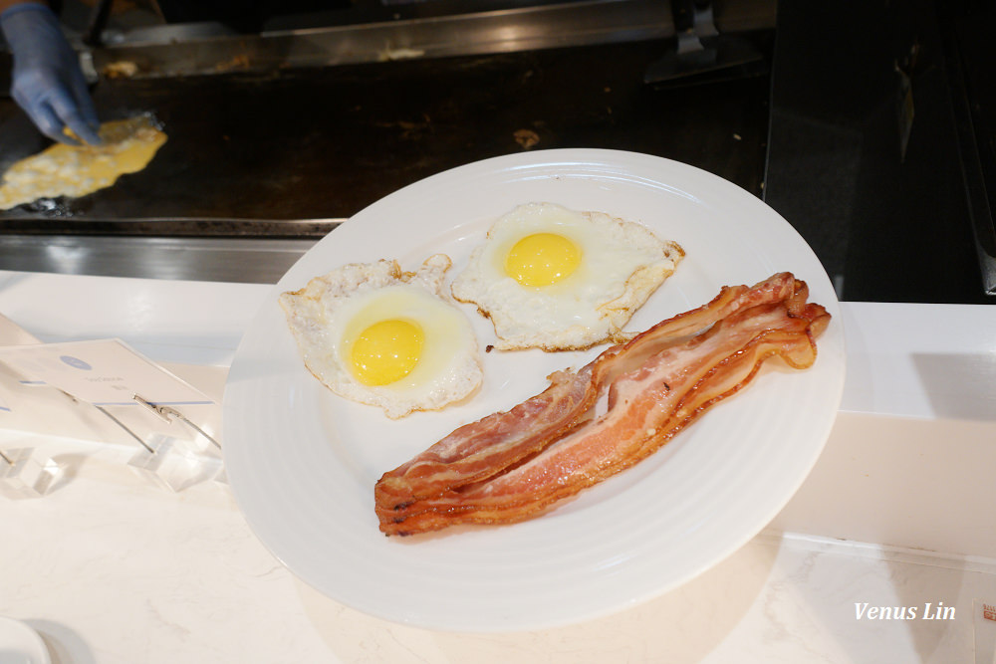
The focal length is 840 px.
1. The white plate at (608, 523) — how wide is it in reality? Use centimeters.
Something like 24.2cm.
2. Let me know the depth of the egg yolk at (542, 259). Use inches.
Looks like 15.9in.
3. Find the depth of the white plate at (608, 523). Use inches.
It's about 11.8in away.
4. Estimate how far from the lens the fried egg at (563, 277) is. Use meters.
Roughly 0.404m from the viewpoint.
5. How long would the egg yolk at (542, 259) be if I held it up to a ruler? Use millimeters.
That's around 37mm.
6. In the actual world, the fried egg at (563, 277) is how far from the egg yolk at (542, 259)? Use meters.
I'd say 0.013m.
